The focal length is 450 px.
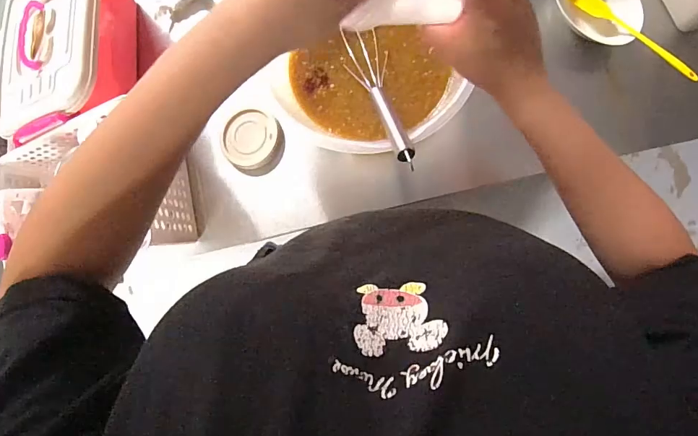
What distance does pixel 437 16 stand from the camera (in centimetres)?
32.2

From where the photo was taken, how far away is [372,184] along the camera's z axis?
0.64 metres

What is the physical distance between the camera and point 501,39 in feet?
0.96

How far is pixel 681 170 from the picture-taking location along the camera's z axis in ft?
4.14

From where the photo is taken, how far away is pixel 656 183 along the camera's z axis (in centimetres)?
128.8

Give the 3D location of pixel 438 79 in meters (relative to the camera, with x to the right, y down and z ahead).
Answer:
(0.103, -0.163, 0.495)

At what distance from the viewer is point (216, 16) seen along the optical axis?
210 mm

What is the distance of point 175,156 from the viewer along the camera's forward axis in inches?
9.10

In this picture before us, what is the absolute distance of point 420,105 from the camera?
49.4cm

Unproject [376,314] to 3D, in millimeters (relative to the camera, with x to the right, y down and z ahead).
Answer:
(13, 46, 209)

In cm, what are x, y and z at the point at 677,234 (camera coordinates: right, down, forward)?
(26.1, 1.1, 28.2)

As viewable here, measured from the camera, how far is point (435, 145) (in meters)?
0.65
